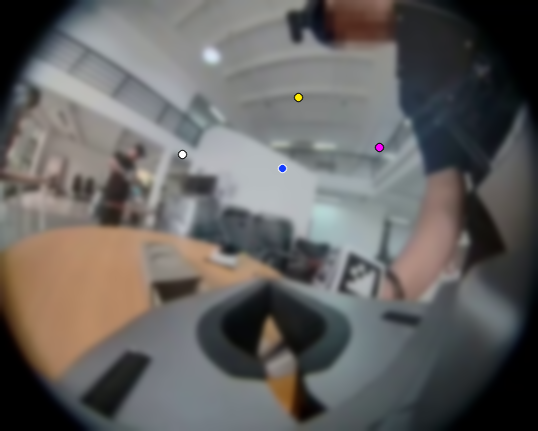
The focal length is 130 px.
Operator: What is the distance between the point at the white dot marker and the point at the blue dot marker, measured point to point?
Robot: 11.5ft
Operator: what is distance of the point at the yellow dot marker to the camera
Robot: 13.5ft
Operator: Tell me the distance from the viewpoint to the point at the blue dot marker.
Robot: 9.2ft
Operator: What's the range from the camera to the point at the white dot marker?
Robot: 12.0ft
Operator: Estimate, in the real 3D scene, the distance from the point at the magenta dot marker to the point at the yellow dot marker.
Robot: 14.3ft
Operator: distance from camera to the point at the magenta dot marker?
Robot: 14.7ft
